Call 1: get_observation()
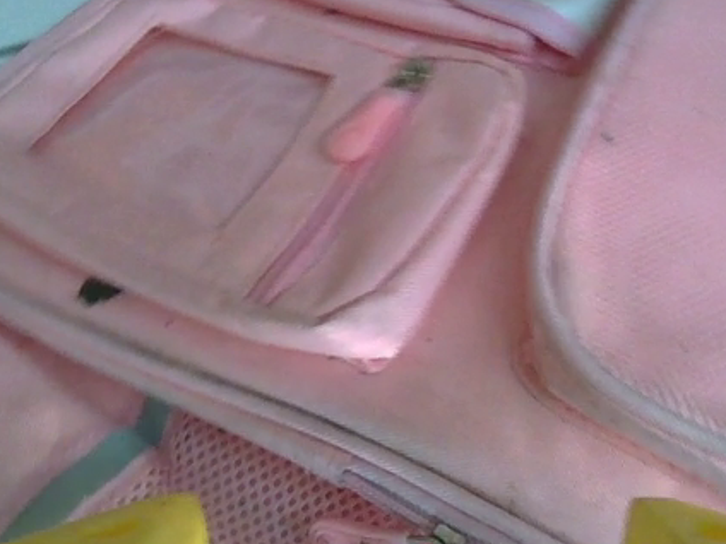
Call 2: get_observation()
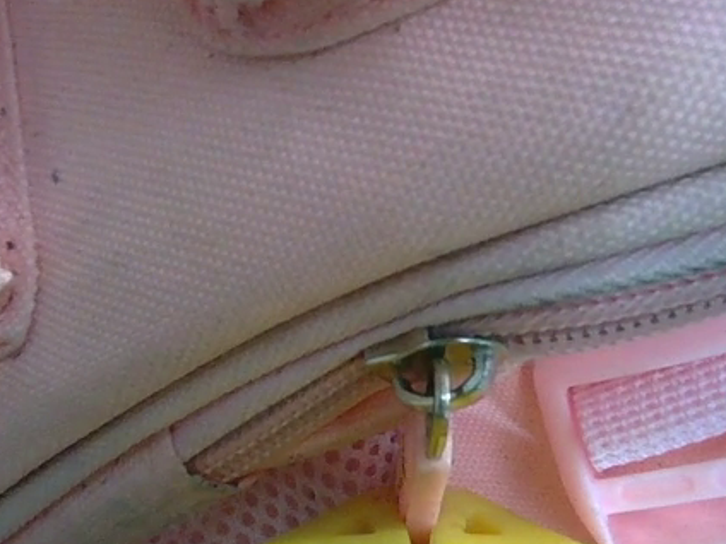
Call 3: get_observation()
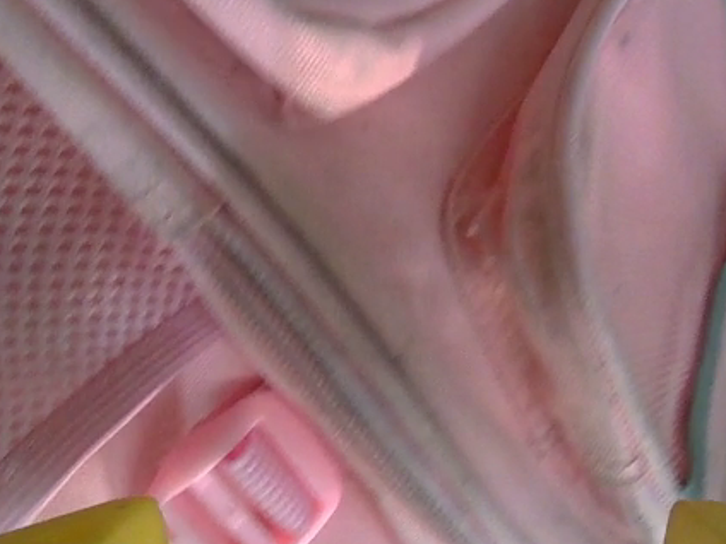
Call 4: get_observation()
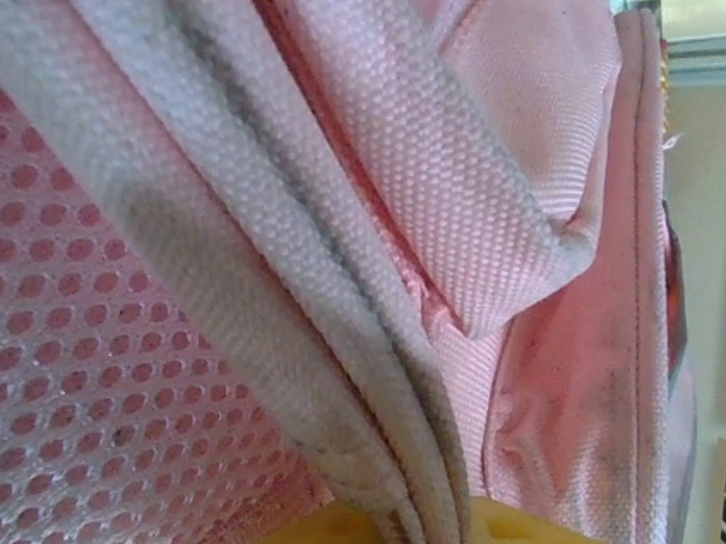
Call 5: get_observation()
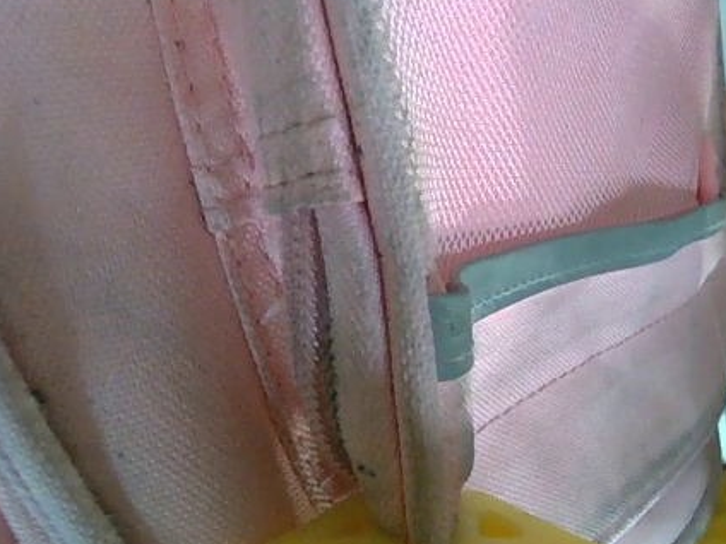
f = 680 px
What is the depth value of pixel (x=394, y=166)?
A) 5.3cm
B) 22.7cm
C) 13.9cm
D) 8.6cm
D
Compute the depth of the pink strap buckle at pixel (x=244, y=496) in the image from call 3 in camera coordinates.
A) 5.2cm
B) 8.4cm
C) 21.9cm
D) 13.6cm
D
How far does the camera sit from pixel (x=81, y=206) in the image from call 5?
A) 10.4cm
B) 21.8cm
A
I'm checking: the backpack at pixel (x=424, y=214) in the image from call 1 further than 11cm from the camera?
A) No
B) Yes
B
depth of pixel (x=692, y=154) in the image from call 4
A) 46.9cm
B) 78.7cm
B
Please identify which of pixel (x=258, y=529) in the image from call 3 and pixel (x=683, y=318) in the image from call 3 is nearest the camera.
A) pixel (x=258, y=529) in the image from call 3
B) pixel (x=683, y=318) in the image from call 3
A
